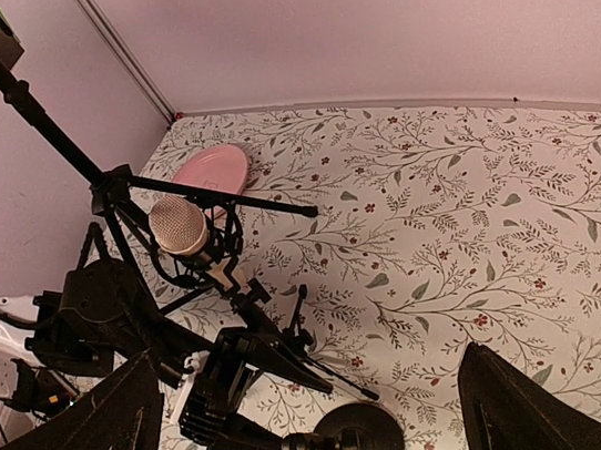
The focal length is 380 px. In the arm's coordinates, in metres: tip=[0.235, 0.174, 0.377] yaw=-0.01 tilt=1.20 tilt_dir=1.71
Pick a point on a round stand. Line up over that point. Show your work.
Round stand: pixel (376, 428)
Spot straight below the gripper: (426, 429)
Error right in the image ~ -0.056 m
Error up in the image ~ 0.009 m
Image right, in the arm's axes = (cos(yaw), sin(yaw)) = (cos(-0.01), sin(-0.01)) = (1.000, -0.010)
Image up, in the arm's axes = (-sin(yaw), cos(yaw)) = (0.010, 1.000)
Move = error right * image right + error up * image up = -0.056 * (1.000, -0.010) + 0.009 * (0.010, 1.000) = (-0.056, 0.010) m
Goal = tip + move = (0.235, 0.174) + (-0.056, 0.010) = (0.179, 0.184) m
Distance to move = sqrt((-0.056)**2 + 0.010**2) = 0.057 m
Lined up before moving (within 0.02 m)? 0.057 >= 0.02, so no
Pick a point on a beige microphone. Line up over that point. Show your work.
Beige microphone: pixel (176, 221)
Spot straight below the gripper: (426, 429)
Error right in the image ~ -0.164 m
Error up in the image ~ 0.169 m
Image right, in the arm's axes = (cos(yaw), sin(yaw)) = (cos(-0.01), sin(-0.01)) = (1.000, -0.010)
Image up, in the arm's axes = (-sin(yaw), cos(yaw)) = (0.010, 1.000)
Move = error right * image right + error up * image up = -0.164 * (1.000, -0.010) + 0.169 * (0.010, 1.000) = (-0.162, 0.171) m
Goal = tip + move = (0.235, 0.174) + (-0.162, 0.171) = (0.073, 0.345) m
Distance to move = sqrt((-0.162)**2 + 0.171**2) = 0.236 m
Lined up before moving (within 0.02 m)? 0.236 >= 0.02, so no
